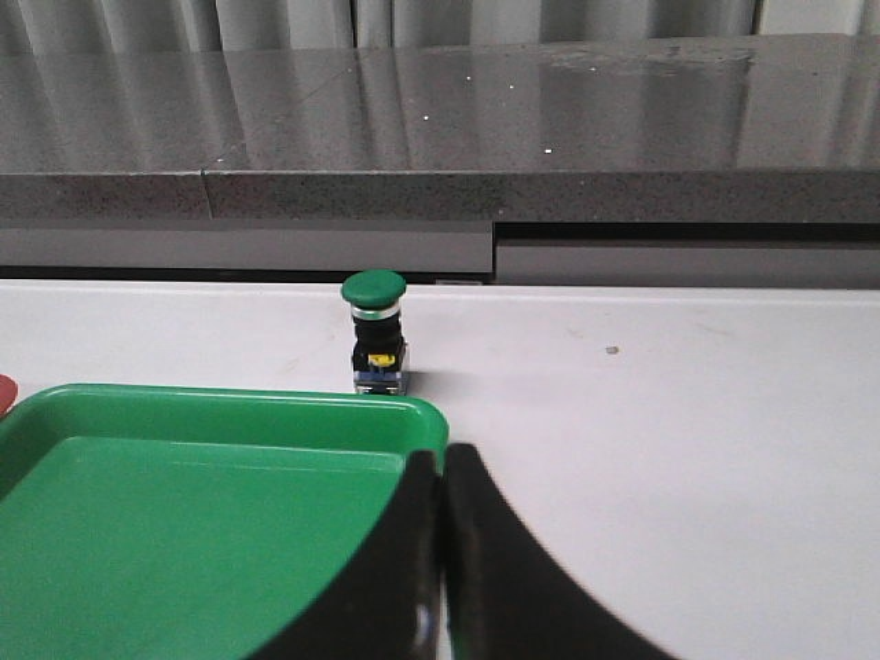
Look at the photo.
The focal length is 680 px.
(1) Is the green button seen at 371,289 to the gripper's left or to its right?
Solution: Left.
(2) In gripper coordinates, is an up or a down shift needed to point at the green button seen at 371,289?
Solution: Down.
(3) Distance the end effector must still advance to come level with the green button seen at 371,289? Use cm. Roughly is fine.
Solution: 27 centimeters.
